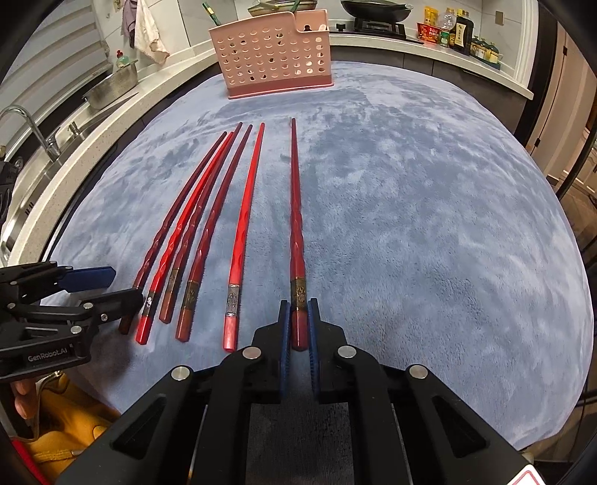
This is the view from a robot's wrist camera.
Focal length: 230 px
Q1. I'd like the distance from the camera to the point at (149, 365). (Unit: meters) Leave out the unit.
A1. 0.12

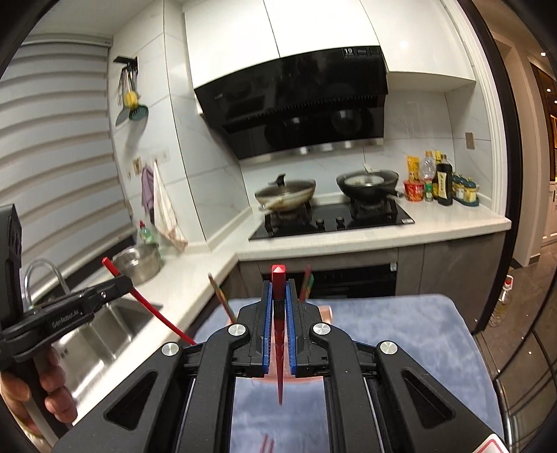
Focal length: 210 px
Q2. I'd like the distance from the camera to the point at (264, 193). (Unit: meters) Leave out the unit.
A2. 1.08

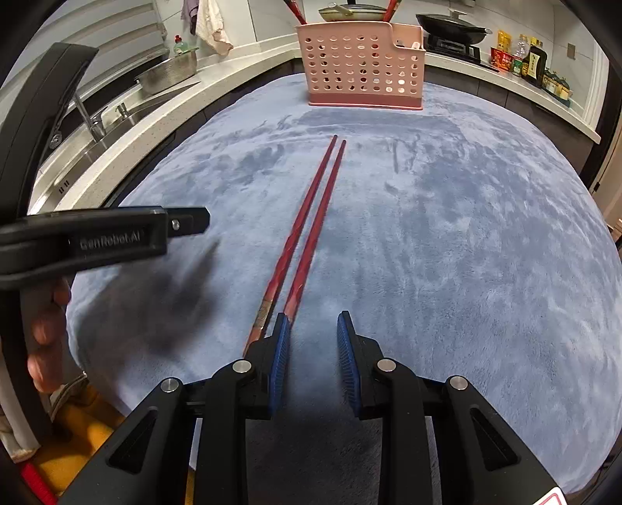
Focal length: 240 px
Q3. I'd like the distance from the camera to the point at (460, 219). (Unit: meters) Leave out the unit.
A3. 0.16

